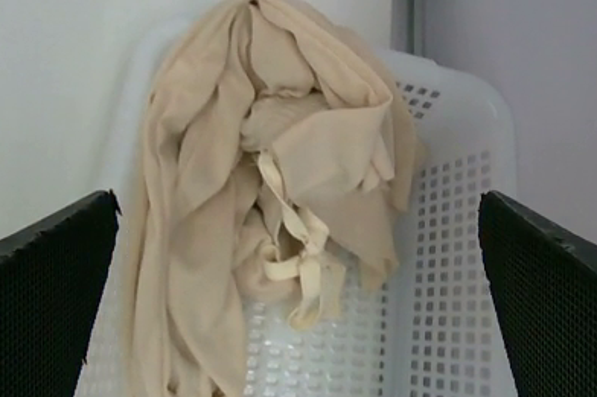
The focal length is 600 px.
Prompt: Which side edge of the image is the white perforated basket @ (462, 257) not close to, right or left?
Response: left

Prompt: Would the white perforated basket @ (462, 257) have to move rightward in the picture to reach its centre?
Response: no

